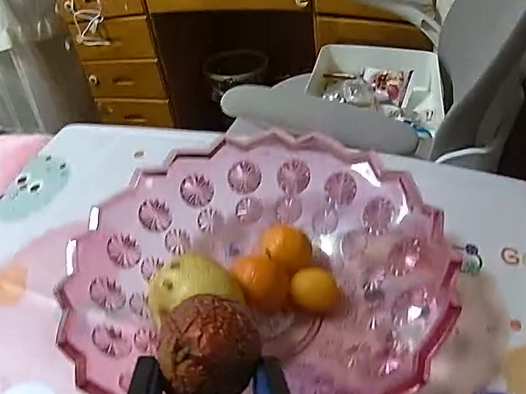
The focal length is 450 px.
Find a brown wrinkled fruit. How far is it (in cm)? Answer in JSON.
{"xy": [211, 341], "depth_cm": 11.4}
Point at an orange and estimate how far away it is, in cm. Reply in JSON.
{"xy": [263, 281], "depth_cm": 31.4}
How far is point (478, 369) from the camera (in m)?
0.276
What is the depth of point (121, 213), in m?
0.366
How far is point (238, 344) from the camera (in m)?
0.117
